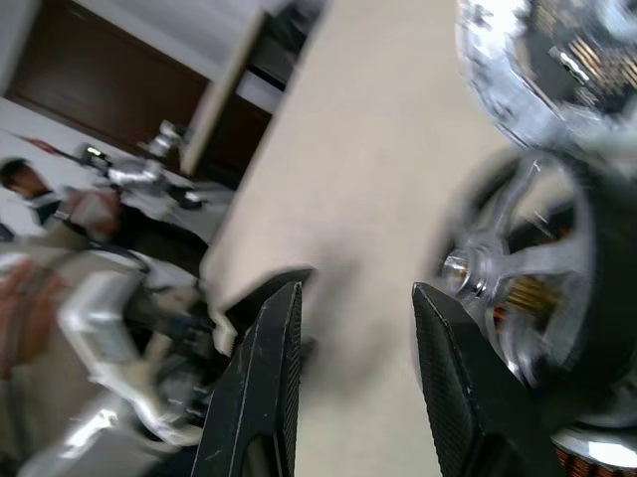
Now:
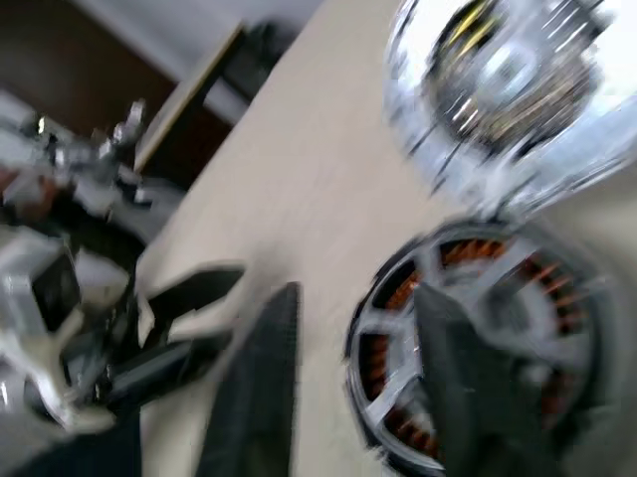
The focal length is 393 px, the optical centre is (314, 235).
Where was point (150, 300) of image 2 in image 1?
[226, 312]
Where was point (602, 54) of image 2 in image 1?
out of view
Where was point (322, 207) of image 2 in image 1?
[387, 193]
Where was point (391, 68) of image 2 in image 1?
[466, 28]
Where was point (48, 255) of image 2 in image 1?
[121, 290]
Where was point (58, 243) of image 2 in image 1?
[128, 275]
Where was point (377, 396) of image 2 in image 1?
hidden
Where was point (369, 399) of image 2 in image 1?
hidden
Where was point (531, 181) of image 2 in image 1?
out of view
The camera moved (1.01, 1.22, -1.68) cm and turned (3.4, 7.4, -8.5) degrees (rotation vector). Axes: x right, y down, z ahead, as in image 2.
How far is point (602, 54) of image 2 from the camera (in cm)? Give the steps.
In image 1: out of view, so can't triangulate
Depth ≈ 9.8 cm
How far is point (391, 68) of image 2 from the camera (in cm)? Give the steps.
In image 1: (466, 28)
Lens distortion: small
Without the rotation = (466, 28) rotated by (-3.4, -7.4, 8.5) degrees = (432, 84)
Disparity in x = 432 − 391 = 41 px
Pixels from centre = 432 − 314 = 118 px
Depth = (focal length × move right − pixels from centre × move ahead) / disparity = (393 × 1.01 − 118 × (-1.68)) / 41 = (396.93 − (-198.24)) / 41 = 595.17 / 41 = 14.5 cm
